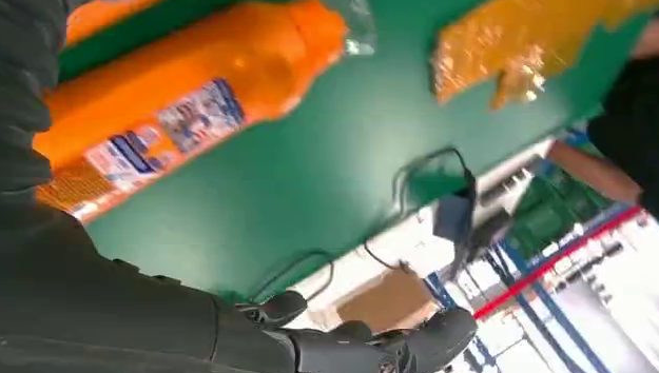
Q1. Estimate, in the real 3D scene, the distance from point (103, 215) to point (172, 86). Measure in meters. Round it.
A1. I get 0.19 m.

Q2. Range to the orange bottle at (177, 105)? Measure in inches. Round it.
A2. Close to 12 in.

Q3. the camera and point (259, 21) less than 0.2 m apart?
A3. no

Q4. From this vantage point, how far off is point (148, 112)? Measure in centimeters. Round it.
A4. 31 cm from the camera.

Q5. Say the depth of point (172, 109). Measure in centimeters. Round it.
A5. It's about 31 cm away.

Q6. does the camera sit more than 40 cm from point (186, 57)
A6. no

